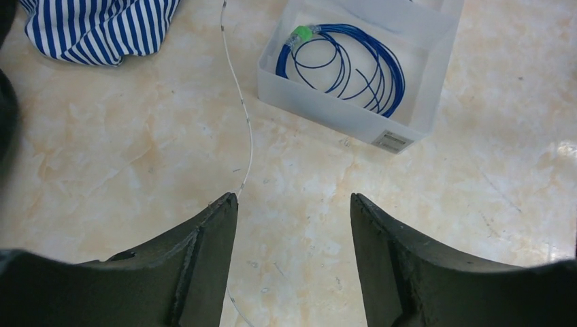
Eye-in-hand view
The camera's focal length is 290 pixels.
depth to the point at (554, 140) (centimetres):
34.3
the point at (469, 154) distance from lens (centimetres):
32.6
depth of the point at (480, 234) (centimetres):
30.2
